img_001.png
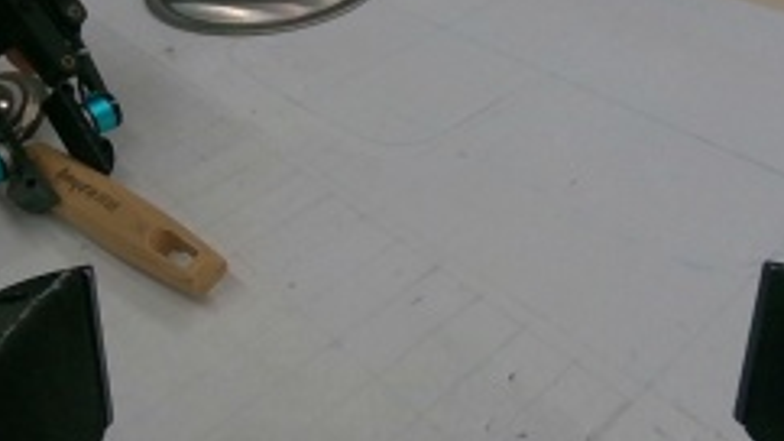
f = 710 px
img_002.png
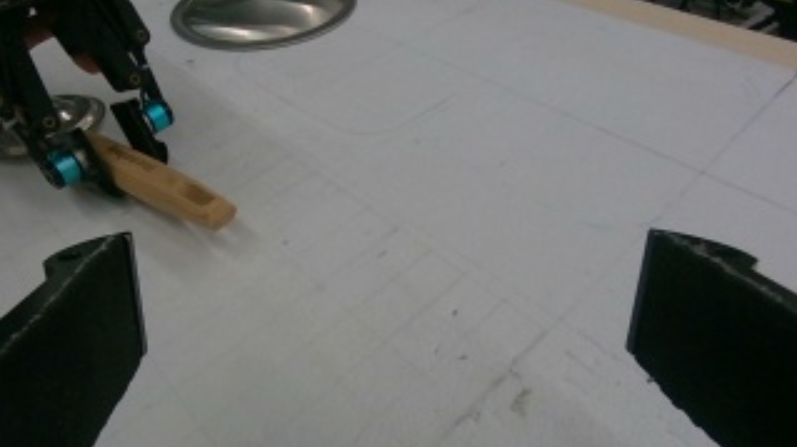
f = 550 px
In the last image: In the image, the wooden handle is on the left.
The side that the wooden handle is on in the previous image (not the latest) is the left.
